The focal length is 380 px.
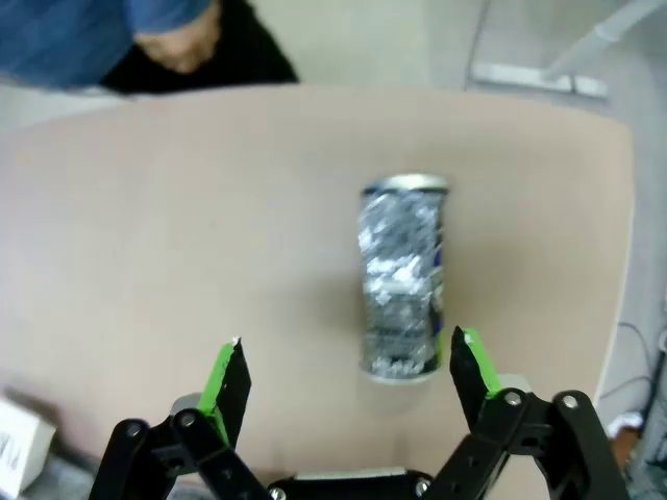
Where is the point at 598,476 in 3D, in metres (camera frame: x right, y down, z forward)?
(0.061, 0.051, 0.062)

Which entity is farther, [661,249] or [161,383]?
[661,249]

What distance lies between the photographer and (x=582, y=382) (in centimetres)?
24.0

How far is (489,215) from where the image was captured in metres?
0.237

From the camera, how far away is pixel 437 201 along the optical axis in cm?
19.7

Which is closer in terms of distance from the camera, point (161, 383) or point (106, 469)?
point (106, 469)

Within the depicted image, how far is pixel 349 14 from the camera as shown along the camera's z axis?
1.062 meters

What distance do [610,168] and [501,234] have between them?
0.103 m

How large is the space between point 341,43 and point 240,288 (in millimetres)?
1078

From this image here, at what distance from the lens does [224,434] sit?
0.105 m

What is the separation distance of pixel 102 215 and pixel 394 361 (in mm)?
257

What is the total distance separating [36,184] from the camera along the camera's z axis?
0.286 metres

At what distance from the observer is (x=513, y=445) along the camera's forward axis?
9.0 centimetres

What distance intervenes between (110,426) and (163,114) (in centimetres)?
29.6

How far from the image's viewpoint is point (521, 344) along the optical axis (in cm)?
24.4

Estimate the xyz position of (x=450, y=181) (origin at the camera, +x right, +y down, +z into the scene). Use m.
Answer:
(0.077, -0.049, 0.238)

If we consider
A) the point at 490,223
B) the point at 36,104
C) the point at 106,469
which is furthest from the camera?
the point at 36,104

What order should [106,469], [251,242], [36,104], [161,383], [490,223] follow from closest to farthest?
[106,469], [490,223], [251,242], [161,383], [36,104]

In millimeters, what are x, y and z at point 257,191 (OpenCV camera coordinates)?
(-52, -45, 256)

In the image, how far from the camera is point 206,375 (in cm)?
27.9

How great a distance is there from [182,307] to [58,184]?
174 millimetres

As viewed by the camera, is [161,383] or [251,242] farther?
[161,383]

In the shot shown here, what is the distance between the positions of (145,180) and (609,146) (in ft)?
1.155
